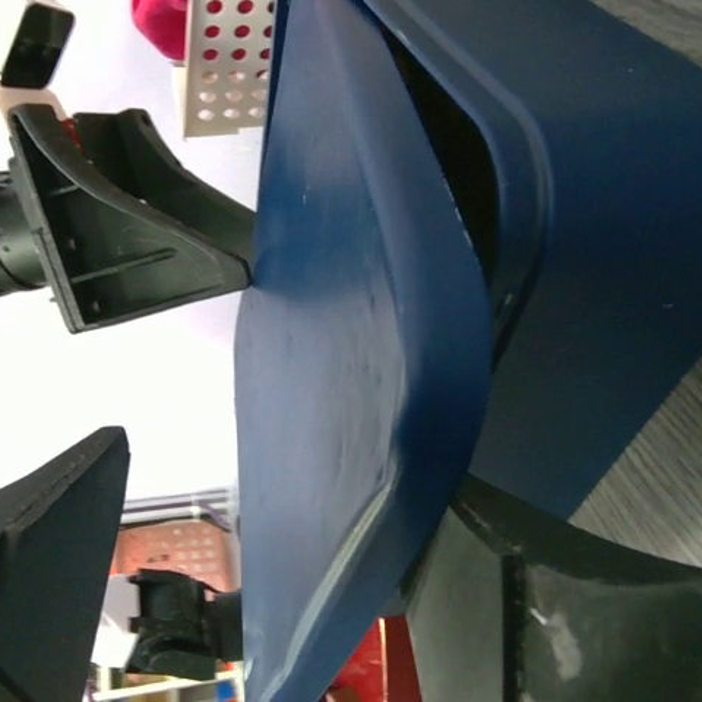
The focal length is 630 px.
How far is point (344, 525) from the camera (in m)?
0.115
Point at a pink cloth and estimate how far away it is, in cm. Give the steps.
Position in the image: (157, 29)
Opposite edges: (138, 30), (186, 30)
Size in the image = 186 − 138 = 48 px
Physical size ≈ 2.5 cm
Depth = focal length × physical size / size in the image = 630 × 2.5 / 48 = 32.8 cm
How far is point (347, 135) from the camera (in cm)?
12.7
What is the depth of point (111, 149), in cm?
33.6
